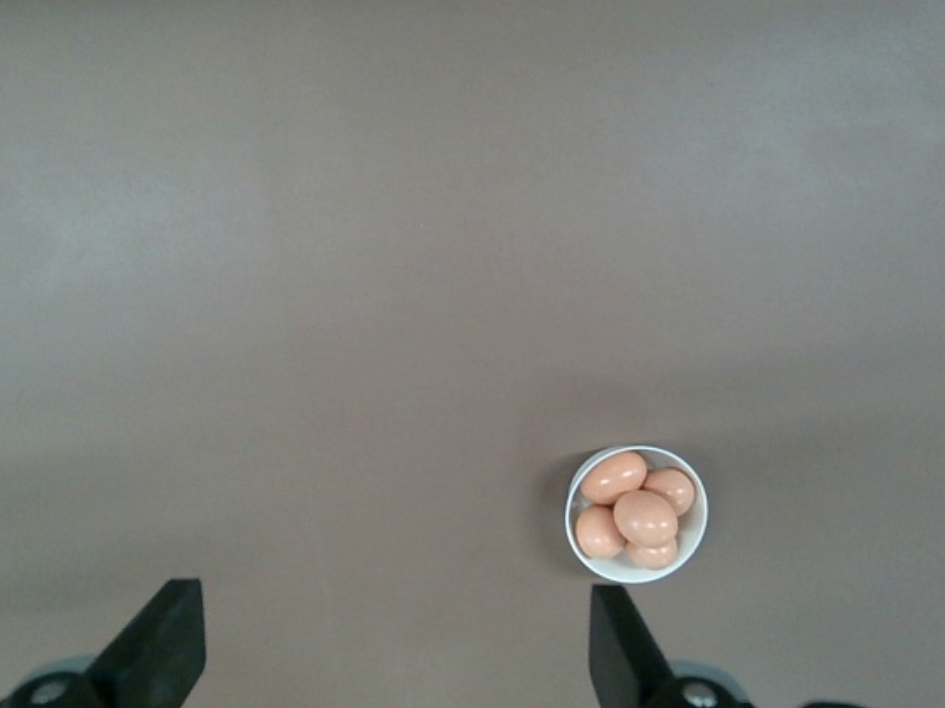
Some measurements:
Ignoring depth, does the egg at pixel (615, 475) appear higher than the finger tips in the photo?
Yes.
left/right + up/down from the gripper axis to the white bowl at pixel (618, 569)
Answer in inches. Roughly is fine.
Move the gripper 6 in to the right and 6 in down.
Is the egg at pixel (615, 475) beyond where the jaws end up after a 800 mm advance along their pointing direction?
No
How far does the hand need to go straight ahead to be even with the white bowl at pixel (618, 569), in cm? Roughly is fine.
Approx. 37 cm.
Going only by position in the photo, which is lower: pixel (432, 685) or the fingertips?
In the photo, pixel (432, 685) appears lower than the fingertips.
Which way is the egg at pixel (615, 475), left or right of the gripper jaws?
Right for the egg at pixel (615, 475).
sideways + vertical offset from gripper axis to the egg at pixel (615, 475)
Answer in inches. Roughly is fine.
The alignment correction needed for the egg at pixel (615, 475) in the gripper's own frame is 6 in to the right and 3 in down.
